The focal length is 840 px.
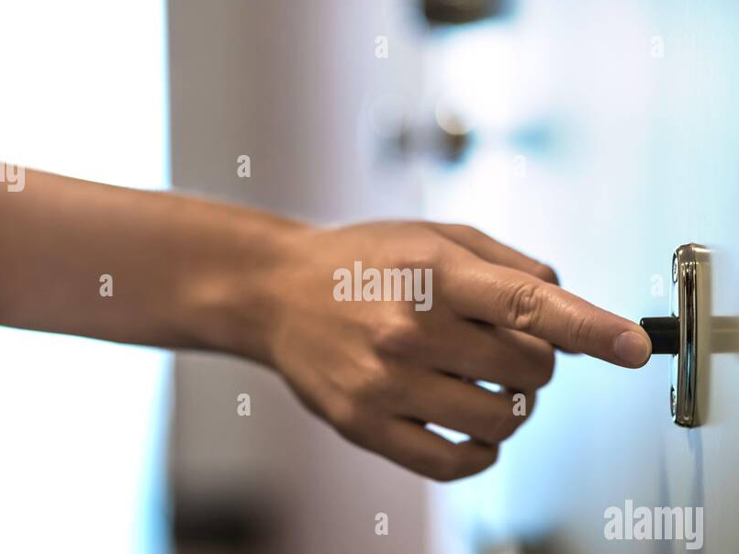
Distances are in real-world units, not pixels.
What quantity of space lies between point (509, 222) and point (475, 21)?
18 centimetres

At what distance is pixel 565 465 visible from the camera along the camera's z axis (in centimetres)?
52

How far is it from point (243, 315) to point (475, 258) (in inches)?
4.8

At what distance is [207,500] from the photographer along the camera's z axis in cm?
105

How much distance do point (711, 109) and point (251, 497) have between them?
0.82 m

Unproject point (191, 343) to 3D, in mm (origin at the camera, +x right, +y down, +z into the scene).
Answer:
(-88, 33, 414)

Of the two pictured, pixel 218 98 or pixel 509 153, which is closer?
pixel 509 153

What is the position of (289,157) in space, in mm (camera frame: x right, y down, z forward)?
(-89, -133, 946)

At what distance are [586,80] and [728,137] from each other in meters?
0.13

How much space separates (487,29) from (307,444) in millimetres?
576

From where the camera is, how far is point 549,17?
0.53 meters

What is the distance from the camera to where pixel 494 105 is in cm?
62

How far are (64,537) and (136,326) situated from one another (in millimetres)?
687

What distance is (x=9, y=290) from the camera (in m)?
0.40

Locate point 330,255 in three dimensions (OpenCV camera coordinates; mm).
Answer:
(-17, -9, 378)

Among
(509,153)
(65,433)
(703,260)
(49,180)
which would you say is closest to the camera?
(703,260)

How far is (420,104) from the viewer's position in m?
0.80

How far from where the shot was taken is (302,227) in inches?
15.9

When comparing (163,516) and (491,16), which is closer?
(491,16)

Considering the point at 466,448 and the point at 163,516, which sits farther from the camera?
the point at 163,516

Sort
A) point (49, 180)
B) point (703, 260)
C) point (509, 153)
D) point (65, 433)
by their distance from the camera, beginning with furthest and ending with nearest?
point (65, 433) > point (509, 153) > point (49, 180) > point (703, 260)

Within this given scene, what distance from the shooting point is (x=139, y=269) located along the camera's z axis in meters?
0.40

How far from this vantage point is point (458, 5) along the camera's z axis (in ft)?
2.19
